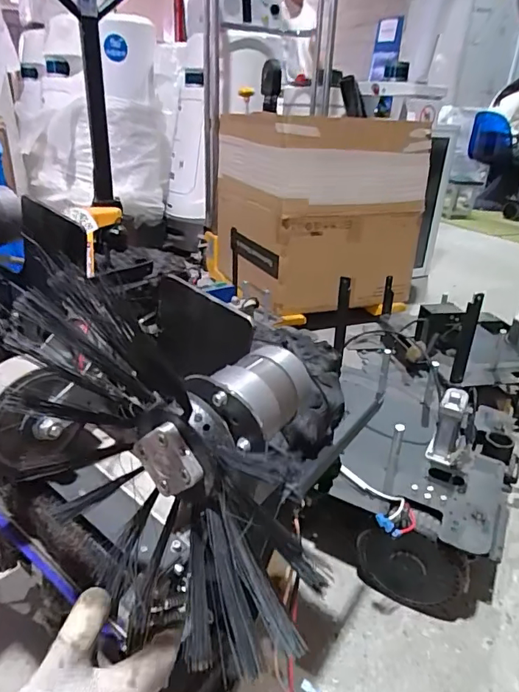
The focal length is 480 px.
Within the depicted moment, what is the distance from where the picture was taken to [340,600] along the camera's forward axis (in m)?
0.778

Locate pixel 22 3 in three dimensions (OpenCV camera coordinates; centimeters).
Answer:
(-108.6, -156.5, 220.0)

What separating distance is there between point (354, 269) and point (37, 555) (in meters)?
1.420

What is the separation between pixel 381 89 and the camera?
7.494 ft

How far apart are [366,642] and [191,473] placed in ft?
2.069

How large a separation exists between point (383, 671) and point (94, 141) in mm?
1513

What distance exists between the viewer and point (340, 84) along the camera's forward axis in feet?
8.062

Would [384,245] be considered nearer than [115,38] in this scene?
Yes

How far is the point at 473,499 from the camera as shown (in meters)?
0.767

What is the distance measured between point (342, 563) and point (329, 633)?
5.16 inches

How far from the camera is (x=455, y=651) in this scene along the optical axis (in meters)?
0.712

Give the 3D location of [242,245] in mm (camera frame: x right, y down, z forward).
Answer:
(-65, -378, 1805)

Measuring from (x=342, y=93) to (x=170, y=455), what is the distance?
8.908ft

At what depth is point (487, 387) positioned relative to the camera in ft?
3.708

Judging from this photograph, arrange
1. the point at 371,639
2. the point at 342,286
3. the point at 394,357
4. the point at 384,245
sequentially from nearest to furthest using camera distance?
the point at 371,639, the point at 342,286, the point at 394,357, the point at 384,245

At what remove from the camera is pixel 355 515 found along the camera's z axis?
2.848 ft

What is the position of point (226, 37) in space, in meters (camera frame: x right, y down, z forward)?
(-0.174, -1.614, 2.515)

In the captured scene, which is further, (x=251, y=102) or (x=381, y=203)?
(x=251, y=102)

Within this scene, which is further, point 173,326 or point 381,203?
point 381,203

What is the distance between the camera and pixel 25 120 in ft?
6.653

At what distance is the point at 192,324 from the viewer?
1.231ft

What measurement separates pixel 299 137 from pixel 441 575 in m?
1.252

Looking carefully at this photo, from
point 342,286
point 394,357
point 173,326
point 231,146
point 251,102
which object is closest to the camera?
point 173,326
